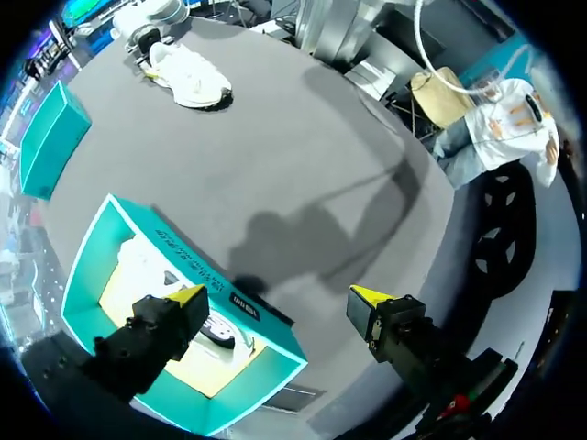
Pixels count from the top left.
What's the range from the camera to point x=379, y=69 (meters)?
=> 0.786 metres
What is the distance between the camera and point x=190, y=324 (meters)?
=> 0.081 metres
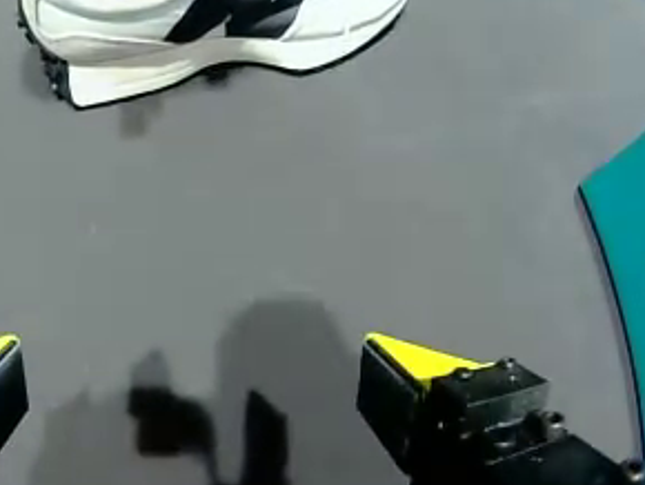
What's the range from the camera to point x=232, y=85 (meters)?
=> 0.302 metres
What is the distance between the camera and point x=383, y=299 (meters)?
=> 0.280 metres
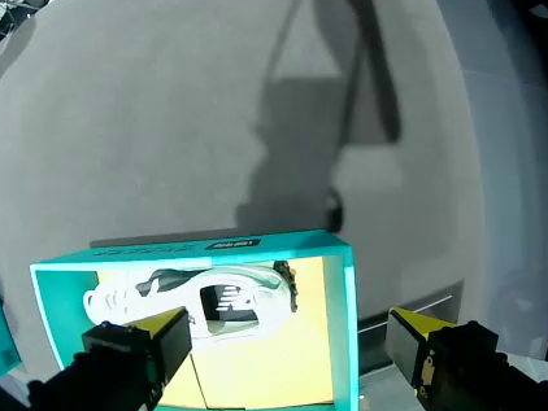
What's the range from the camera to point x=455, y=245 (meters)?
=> 0.354 metres
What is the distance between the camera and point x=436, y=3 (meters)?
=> 0.346 metres
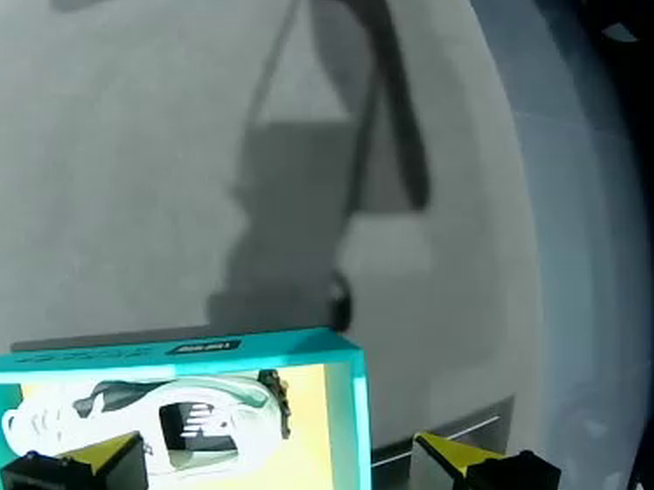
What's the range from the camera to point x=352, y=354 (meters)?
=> 0.220 metres
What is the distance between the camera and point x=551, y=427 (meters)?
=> 0.391 metres
